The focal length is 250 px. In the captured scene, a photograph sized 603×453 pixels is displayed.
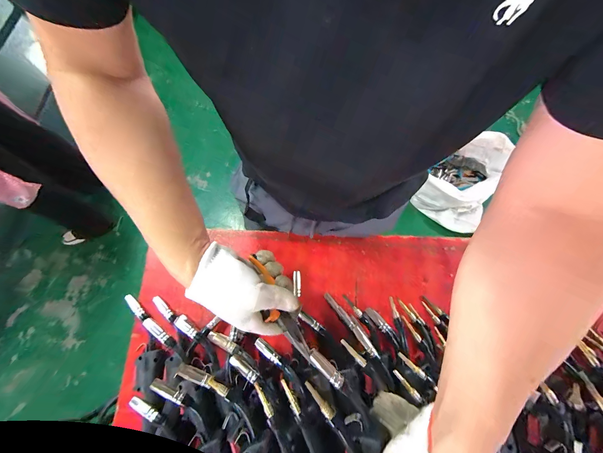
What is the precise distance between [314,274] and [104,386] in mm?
1249

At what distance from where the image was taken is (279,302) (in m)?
0.308

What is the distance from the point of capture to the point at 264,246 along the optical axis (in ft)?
1.876

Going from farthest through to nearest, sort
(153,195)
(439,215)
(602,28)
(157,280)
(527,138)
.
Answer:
1. (439,215)
2. (157,280)
3. (153,195)
4. (527,138)
5. (602,28)

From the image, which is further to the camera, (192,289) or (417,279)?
(417,279)

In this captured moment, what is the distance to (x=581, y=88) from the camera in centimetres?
17.9

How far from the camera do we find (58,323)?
3.785 feet

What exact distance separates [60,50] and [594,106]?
42.6cm

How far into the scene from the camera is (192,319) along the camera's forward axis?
20.47 inches

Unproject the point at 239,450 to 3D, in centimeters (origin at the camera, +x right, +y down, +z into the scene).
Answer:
(-8.7, 31.1, 35.4)

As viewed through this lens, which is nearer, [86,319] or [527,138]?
[527,138]

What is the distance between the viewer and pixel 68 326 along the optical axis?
1.183m

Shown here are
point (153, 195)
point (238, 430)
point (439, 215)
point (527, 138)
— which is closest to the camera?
point (527, 138)

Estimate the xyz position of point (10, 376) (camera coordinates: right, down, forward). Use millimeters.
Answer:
(-1191, 615, 1043)

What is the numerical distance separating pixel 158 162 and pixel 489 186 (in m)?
1.477

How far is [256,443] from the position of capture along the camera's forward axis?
1.164 feet

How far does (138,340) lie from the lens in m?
0.503

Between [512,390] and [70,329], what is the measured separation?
1628 mm

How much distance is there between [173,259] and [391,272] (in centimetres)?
44.1

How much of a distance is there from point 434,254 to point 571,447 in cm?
32.7

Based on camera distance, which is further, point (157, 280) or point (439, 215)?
point (439, 215)

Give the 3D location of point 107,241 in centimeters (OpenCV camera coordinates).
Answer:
(-96.7, 7.5, 127.2)

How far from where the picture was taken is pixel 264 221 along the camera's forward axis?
1.907 ft
